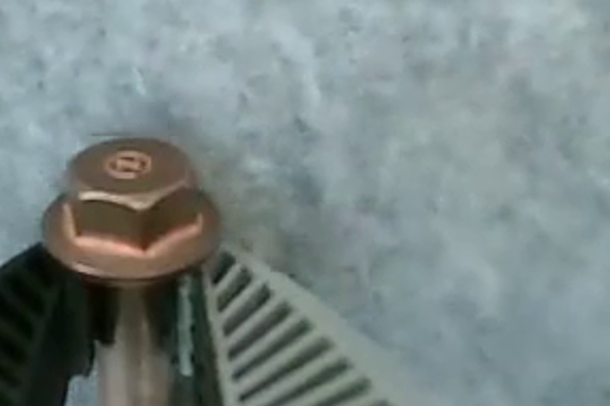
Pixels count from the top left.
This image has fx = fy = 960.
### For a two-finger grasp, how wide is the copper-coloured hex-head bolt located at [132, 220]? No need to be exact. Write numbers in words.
Two centimetres

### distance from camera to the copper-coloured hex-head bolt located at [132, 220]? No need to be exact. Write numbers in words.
Ten centimetres

